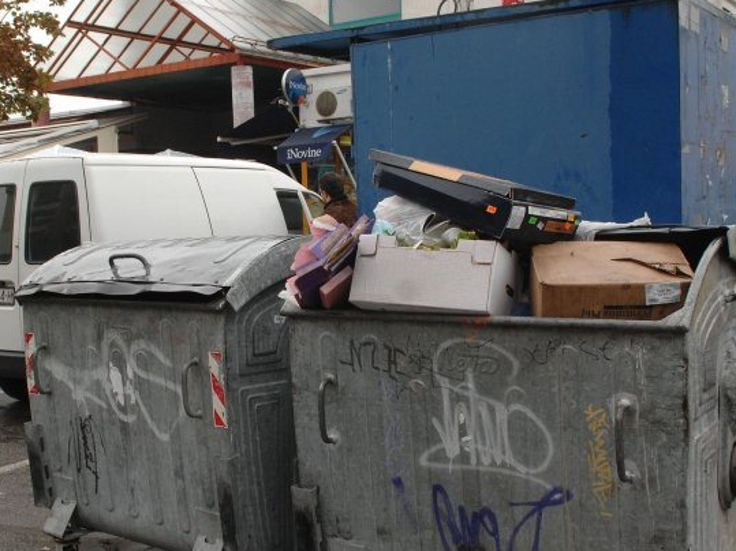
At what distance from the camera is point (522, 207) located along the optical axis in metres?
3.33

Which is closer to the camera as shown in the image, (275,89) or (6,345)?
(6,345)

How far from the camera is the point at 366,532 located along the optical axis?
3.46 metres

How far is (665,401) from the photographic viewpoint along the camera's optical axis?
2798 millimetres

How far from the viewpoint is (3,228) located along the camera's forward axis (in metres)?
7.92

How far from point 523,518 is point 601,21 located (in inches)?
151

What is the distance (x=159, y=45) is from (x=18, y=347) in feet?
41.0

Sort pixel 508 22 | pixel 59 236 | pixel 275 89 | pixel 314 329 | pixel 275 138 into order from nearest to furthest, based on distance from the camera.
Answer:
pixel 314 329 < pixel 508 22 < pixel 59 236 < pixel 275 138 < pixel 275 89

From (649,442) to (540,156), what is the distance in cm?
372

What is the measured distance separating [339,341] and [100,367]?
140 centimetres

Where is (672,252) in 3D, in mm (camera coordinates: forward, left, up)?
(3296, -1010, 74)

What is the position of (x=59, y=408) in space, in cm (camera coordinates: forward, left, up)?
(456, 145, -63)

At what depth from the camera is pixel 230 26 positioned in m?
18.1

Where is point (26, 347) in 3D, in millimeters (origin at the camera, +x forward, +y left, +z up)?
(4711, 1656, -347)

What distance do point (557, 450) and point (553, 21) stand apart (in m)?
3.87

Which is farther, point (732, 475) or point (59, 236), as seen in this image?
point (59, 236)

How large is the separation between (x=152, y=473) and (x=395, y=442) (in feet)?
4.28

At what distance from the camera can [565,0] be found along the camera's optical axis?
609 cm

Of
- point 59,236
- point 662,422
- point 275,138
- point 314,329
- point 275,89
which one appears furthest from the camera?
point 275,89

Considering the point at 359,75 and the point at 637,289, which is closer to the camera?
the point at 637,289

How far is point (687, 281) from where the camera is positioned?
10.00 feet

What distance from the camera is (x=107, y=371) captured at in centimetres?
430

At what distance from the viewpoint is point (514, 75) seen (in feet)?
20.8
